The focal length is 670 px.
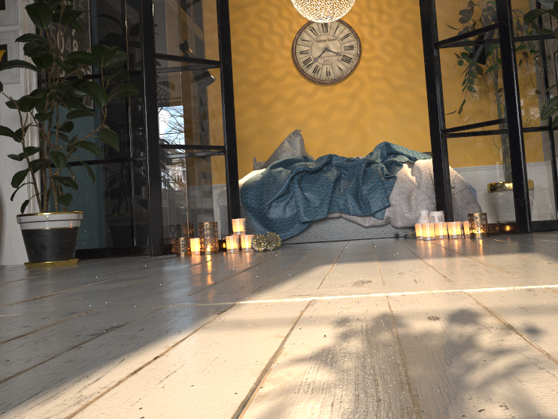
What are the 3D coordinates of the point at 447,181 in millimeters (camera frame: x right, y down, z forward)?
(1049, -173, 4106)

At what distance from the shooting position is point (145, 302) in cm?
154

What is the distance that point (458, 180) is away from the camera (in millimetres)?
4045

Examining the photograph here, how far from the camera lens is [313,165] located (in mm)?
4901

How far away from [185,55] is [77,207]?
1255mm

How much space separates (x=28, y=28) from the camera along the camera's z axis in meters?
4.45

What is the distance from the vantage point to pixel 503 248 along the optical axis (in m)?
2.68

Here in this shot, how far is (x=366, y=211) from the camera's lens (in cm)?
457

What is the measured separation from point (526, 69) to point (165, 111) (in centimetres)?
227

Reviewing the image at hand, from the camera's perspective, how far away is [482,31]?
3837 mm

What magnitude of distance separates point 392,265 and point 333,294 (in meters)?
0.75

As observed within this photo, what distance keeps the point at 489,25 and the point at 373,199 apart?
1385 mm

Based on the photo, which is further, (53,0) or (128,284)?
(53,0)

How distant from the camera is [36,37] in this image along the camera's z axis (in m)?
3.89

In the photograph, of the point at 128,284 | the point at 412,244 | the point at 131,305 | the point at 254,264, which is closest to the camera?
the point at 131,305

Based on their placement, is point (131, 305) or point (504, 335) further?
point (131, 305)

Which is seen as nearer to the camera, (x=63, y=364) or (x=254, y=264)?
(x=63, y=364)

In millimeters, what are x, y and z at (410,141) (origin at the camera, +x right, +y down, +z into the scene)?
(1363, -706, 6802)

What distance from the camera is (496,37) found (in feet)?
12.4

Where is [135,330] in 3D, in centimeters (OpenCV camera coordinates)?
(-24, 20, 113)

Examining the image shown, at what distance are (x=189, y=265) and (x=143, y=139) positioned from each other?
5.79 ft

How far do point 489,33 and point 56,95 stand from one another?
2543 millimetres

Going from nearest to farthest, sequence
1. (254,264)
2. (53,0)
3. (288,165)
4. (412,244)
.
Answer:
(254,264) < (412,244) < (53,0) < (288,165)
